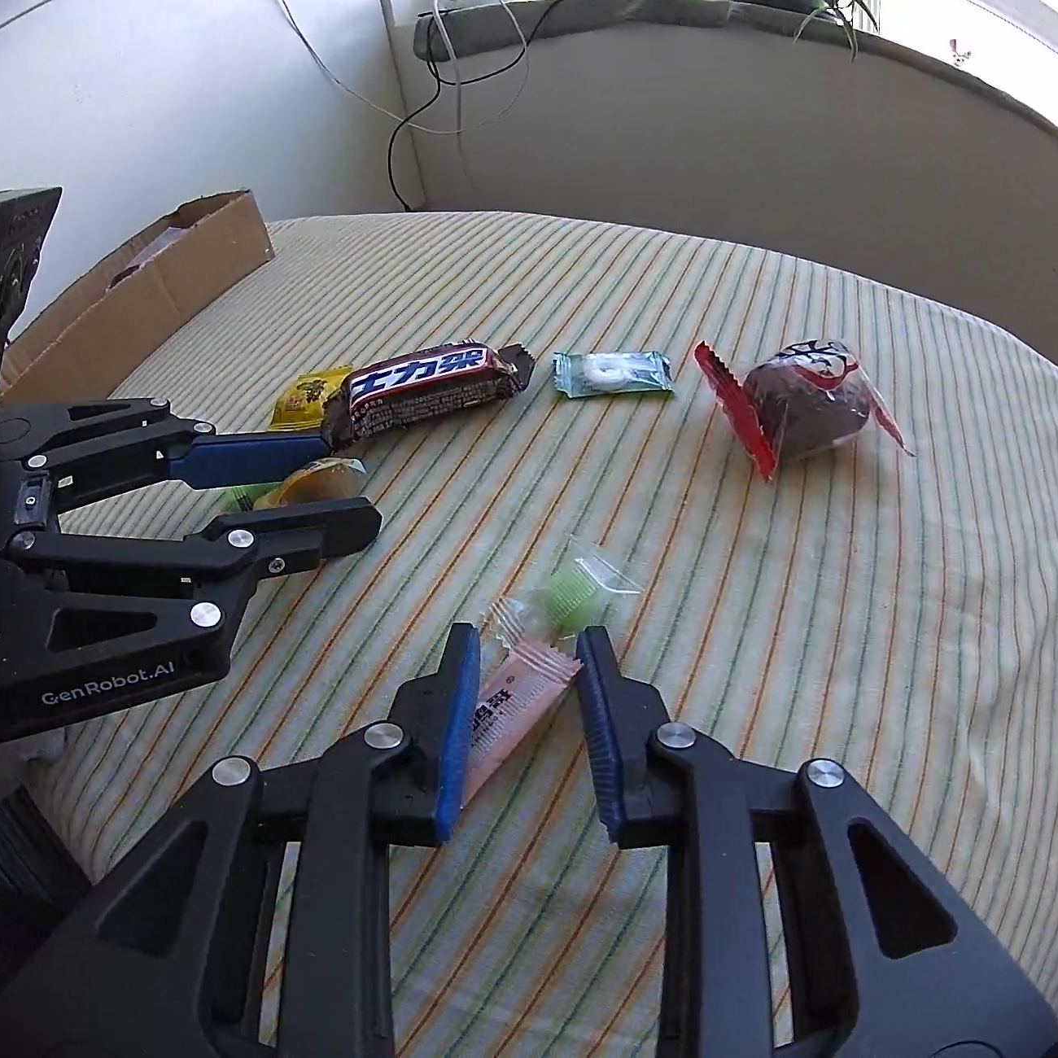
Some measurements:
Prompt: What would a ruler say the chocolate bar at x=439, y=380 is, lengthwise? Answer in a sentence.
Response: It's 8.2 cm long.

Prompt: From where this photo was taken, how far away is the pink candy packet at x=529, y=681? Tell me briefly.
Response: Approximately 11.0 cm.

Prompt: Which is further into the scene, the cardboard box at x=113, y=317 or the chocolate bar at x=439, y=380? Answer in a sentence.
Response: The cardboard box sits farther back.

